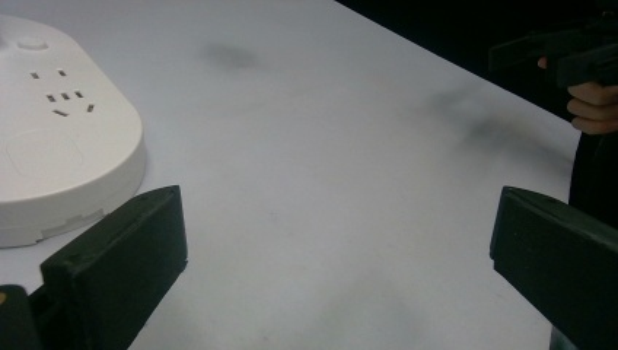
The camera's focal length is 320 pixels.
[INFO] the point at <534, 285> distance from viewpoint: 7.5 cm
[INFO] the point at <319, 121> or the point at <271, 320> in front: the point at <271, 320>
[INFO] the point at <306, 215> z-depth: 20.2 cm
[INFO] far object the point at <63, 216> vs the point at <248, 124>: the point at <248, 124>
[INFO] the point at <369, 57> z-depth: 44.7 cm
